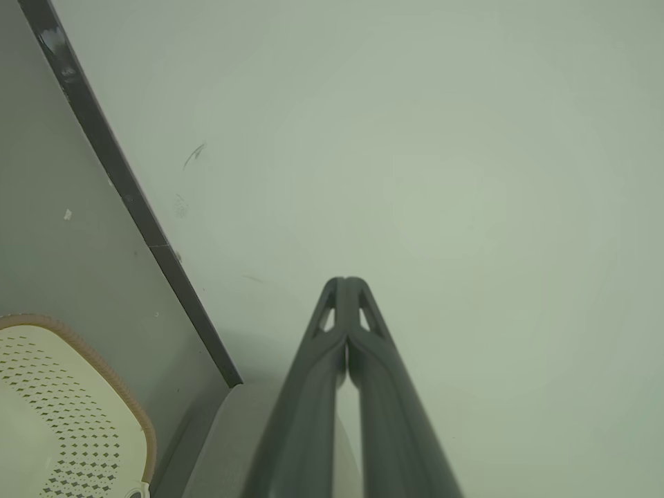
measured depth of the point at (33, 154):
45.4 centimeters
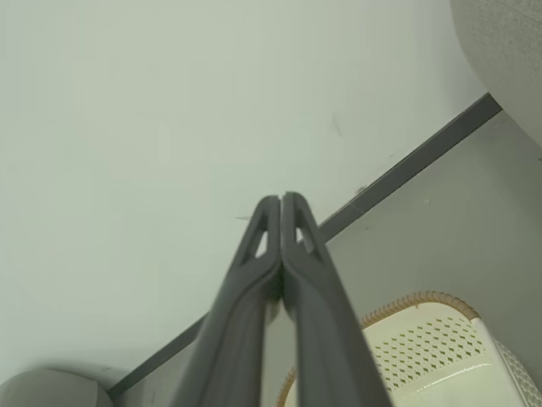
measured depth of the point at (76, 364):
110.7 centimeters
